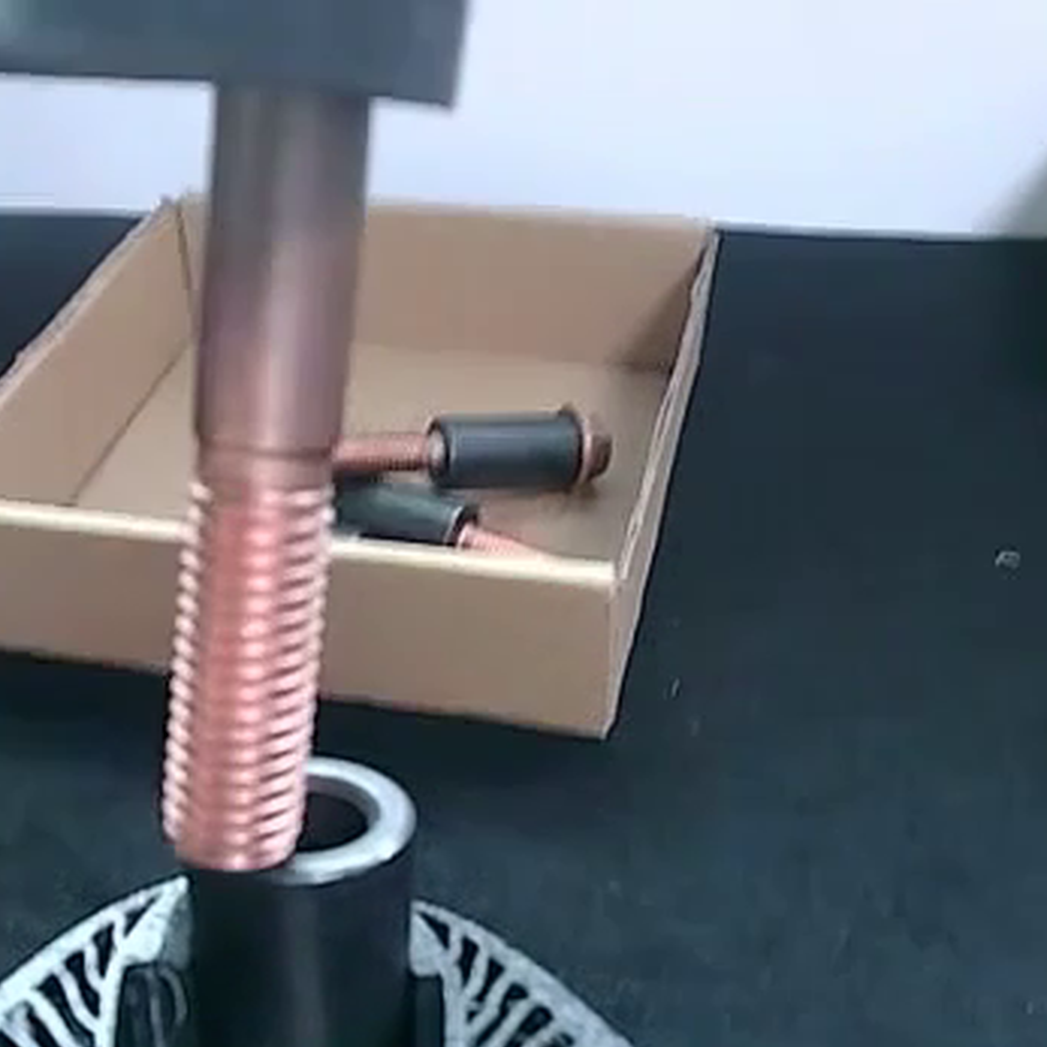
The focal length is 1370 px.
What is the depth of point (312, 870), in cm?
10.8
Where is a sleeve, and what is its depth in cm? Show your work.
Location: (309, 1042)
Edge pixels: (191, 985), (414, 985)
Size in pixels = 414 − 191 = 223 px
True size ≈ 1.9 cm
Depth = focal length × true size ÷ size in pixels = 1370 × 1.9 ÷ 223 = 11.7 cm
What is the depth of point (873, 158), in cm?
40.7
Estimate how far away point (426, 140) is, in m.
0.445
